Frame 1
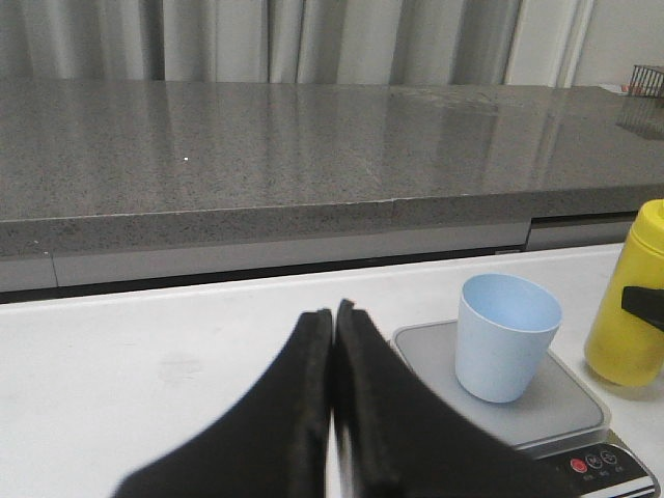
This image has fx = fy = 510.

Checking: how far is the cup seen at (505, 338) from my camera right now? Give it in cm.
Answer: Close to 35.9 cm.
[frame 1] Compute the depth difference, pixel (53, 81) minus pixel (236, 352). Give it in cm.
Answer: Roughly 48.9 cm farther from the camera.
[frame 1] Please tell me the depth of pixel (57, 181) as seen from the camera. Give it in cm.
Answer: 57.2 cm from the camera.
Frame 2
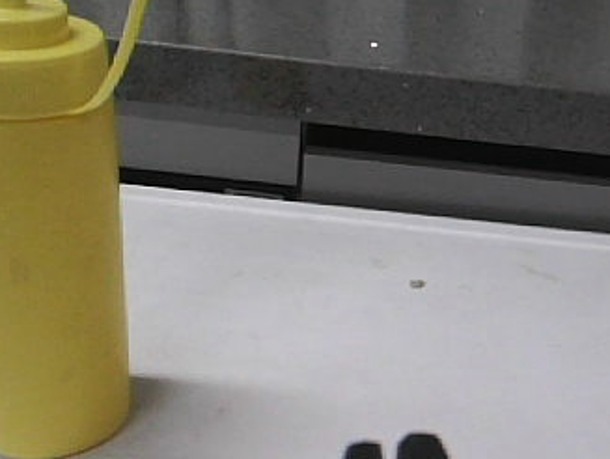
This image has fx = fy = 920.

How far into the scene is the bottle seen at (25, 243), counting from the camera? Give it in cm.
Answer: I'd say 32.8 cm.
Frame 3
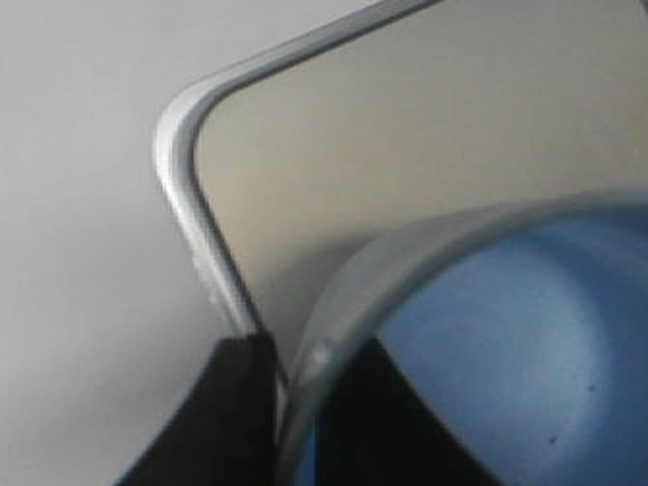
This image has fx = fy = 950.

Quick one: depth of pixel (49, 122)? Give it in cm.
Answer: Depth: 26.2 cm.
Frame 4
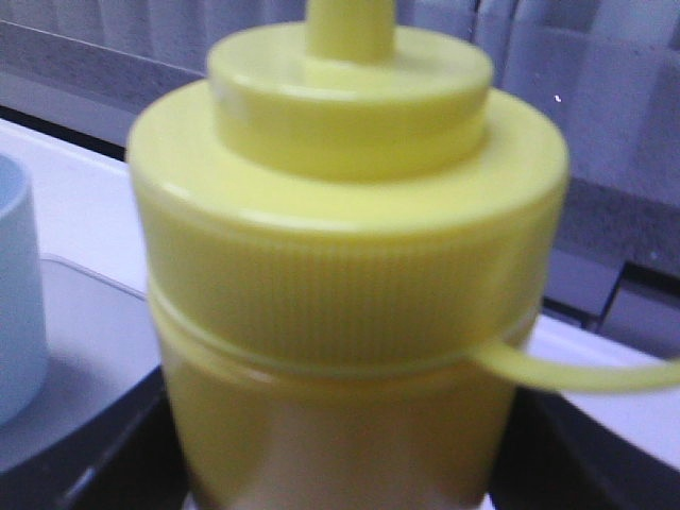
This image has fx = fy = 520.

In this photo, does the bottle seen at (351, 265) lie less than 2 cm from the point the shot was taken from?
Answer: No.
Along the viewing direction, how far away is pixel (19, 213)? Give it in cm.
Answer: Its depth is about 16.0 cm.
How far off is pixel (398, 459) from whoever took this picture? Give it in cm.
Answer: I'd say 7.2 cm.
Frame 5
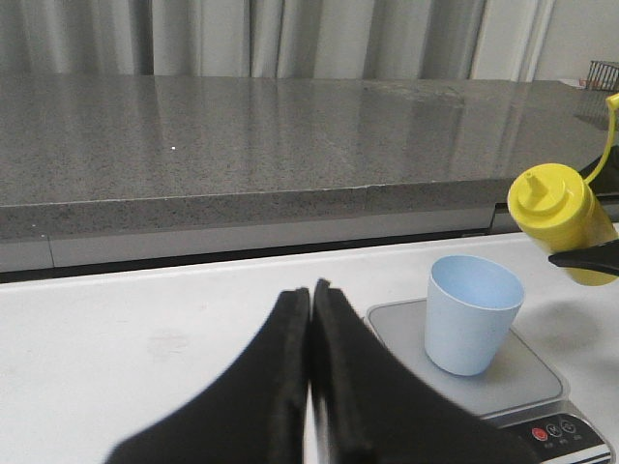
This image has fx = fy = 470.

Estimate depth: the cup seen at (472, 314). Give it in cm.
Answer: Depth: 35.8 cm.
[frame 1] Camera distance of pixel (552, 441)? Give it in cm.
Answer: The camera is 37.7 cm from pixel (552, 441).
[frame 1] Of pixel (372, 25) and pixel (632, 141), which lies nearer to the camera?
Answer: Should be pixel (632, 141).
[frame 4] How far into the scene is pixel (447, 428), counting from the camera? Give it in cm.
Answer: Pixel (447, 428) sits about 7.2 cm away.
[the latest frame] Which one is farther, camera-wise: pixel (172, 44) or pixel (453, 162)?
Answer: pixel (172, 44)
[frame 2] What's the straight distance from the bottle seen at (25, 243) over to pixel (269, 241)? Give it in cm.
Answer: Roughly 23.4 cm in a straight line.
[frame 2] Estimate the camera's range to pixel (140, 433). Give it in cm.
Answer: Approximately 39.1 cm.
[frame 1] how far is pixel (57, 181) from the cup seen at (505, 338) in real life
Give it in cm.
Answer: I'd say 49.5 cm.
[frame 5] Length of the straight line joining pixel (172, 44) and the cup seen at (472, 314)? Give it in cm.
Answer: approx 92.0 cm
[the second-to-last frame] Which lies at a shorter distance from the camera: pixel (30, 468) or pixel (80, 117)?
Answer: Closer: pixel (30, 468)
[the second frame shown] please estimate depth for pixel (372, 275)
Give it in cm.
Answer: Roughly 52.1 cm from the viewpoint.
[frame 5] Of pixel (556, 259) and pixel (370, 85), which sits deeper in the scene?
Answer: Pixel (370, 85) is deeper.
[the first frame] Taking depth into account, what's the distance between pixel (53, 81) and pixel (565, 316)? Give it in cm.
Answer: About 96.4 cm, straight-line.
